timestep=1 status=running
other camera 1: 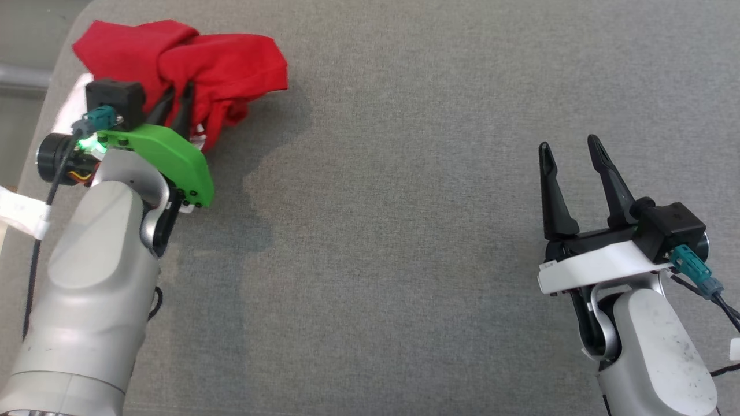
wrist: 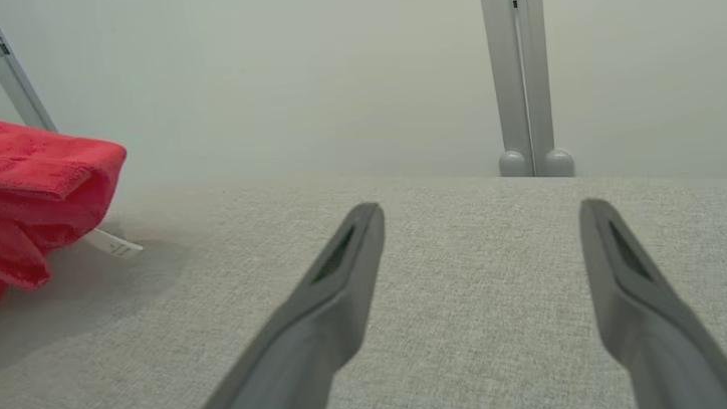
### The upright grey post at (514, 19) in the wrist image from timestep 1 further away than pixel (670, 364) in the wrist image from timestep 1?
yes

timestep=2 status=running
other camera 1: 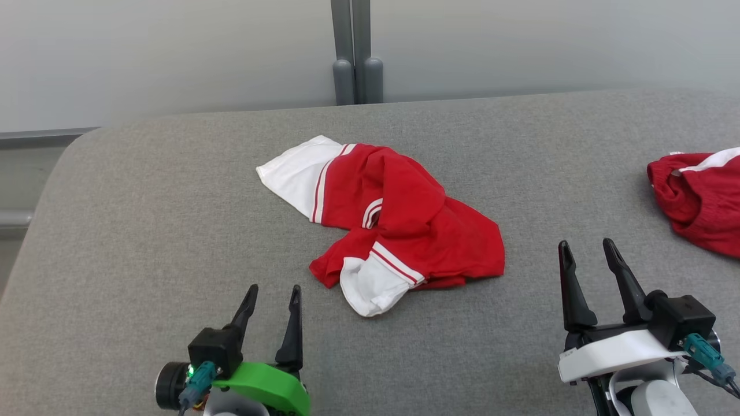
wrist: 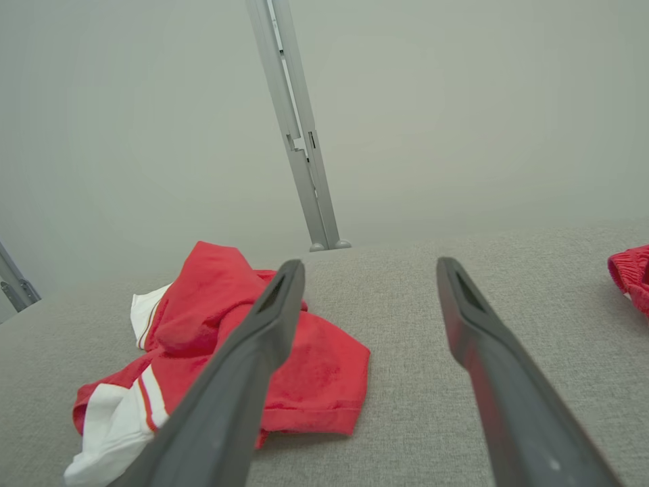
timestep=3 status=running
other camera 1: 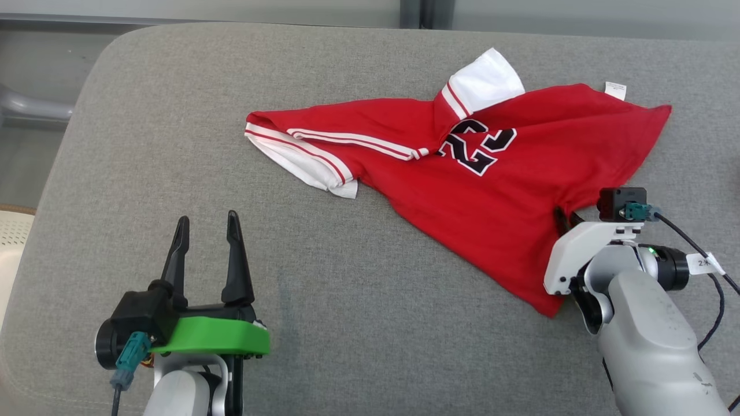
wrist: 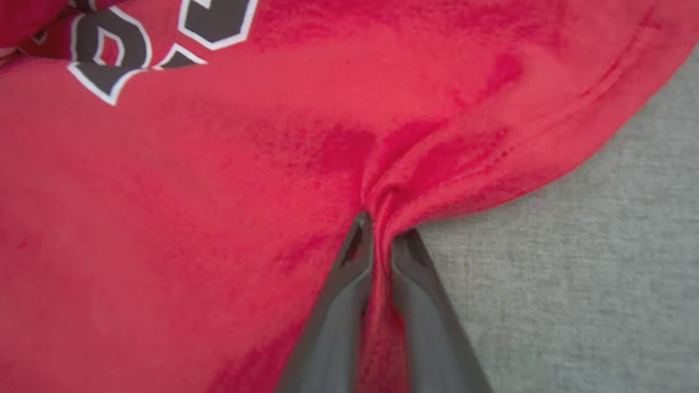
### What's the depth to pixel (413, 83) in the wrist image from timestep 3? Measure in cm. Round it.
11

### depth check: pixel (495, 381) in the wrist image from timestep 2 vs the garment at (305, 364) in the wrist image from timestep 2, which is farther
garment at (305, 364) in the wrist image from timestep 2

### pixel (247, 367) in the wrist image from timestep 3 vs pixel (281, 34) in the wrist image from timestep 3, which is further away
pixel (281, 34) in the wrist image from timestep 3

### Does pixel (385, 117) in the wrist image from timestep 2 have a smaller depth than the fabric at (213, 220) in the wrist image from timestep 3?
no

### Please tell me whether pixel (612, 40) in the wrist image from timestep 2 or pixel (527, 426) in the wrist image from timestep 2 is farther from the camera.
pixel (612, 40) in the wrist image from timestep 2

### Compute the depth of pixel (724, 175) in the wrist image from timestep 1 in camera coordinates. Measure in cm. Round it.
53

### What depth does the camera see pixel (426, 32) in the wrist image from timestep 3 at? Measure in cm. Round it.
11

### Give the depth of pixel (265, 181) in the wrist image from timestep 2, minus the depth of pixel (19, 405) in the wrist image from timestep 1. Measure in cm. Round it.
50

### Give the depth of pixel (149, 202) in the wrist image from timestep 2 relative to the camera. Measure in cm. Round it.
89

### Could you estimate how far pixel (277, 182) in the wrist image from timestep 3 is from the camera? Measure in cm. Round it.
10

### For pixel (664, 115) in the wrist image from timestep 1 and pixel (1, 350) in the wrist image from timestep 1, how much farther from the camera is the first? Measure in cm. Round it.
19

